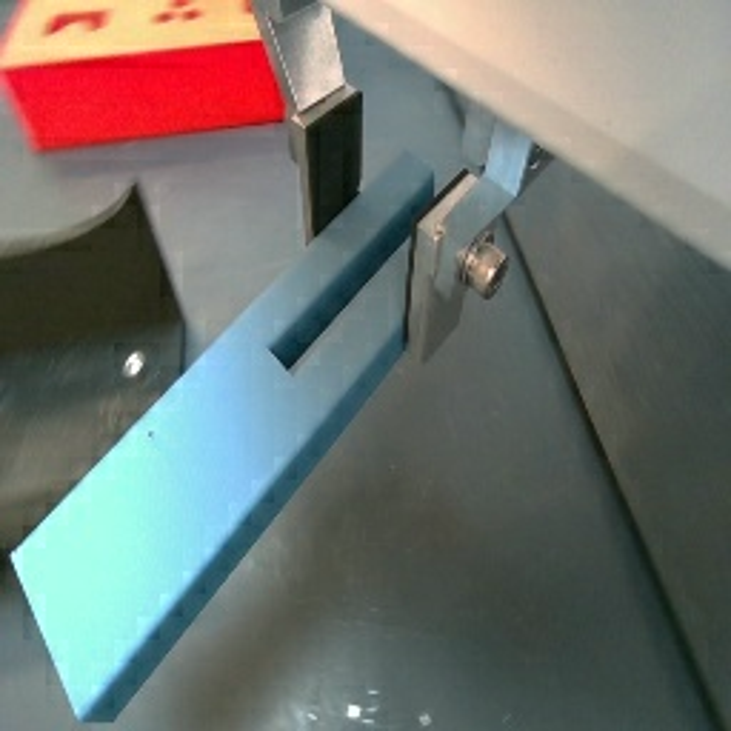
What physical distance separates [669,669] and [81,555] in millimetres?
213

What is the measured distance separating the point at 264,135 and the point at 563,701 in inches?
13.06

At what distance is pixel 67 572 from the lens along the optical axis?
10.7 cm

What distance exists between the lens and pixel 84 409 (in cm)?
22.7

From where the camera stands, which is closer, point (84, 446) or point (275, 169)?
point (84, 446)

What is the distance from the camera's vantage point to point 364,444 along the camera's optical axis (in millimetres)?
225

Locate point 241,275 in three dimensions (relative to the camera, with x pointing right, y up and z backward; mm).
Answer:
(-73, 42, -280)

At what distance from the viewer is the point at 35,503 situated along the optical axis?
20.3cm

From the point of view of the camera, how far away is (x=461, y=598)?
191 millimetres

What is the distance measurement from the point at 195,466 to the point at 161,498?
0.033 feet

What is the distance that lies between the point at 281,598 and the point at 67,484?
0.363 feet

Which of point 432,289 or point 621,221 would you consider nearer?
point 432,289

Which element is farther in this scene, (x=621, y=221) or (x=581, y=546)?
(x=621, y=221)

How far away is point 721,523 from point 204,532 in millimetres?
192

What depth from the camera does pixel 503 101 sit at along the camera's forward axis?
7.2cm

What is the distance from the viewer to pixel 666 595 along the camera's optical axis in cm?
18.4

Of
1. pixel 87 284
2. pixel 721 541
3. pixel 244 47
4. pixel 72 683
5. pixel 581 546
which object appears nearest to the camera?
pixel 72 683

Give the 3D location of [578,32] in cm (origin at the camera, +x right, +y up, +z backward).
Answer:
(3.0, 3.4, -6.0)

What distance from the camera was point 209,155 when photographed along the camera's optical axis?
0.338 m

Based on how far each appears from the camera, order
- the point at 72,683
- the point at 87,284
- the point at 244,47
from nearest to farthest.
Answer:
the point at 72,683 → the point at 87,284 → the point at 244,47

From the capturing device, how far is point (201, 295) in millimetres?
272

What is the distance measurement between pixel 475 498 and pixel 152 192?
26.9 cm

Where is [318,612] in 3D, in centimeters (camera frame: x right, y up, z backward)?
(-1.6, -7.9, -18.9)
